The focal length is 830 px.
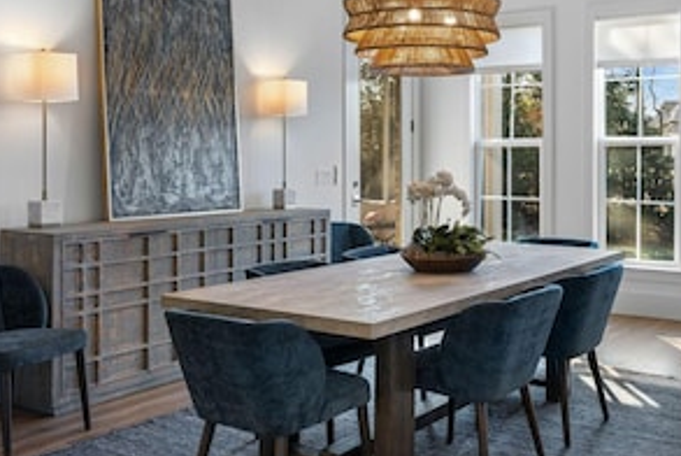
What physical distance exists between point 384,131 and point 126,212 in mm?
2921

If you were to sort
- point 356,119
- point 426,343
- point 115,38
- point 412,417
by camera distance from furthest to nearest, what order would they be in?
point 356,119 > point 426,343 > point 115,38 > point 412,417

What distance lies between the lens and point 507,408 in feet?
13.6

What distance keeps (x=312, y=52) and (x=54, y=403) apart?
3.19 meters

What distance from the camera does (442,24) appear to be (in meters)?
3.31

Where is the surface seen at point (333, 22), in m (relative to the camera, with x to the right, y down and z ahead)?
(-0.05, -1.62, 6.46)

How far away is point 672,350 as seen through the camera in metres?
5.23

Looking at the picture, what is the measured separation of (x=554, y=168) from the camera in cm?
667

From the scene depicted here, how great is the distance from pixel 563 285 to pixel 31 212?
8.90 ft

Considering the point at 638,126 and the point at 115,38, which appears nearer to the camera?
the point at 115,38

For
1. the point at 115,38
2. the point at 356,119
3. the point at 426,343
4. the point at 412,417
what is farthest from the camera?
the point at 356,119

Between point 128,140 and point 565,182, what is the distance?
3.52 meters

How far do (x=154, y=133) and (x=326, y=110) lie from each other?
181 centimetres

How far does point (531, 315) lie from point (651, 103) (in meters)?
3.83

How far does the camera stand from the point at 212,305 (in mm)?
3050

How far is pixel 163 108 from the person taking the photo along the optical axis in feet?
16.5

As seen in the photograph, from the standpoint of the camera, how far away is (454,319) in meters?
3.05

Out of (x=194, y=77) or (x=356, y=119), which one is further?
(x=356, y=119)

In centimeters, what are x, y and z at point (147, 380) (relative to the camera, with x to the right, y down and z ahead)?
(-101, 80, 466)

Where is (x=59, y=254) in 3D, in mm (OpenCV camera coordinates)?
(-1325, 114, 4172)

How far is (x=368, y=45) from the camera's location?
3.50 meters

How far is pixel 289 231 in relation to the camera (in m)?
5.42

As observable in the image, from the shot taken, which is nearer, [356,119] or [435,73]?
[435,73]
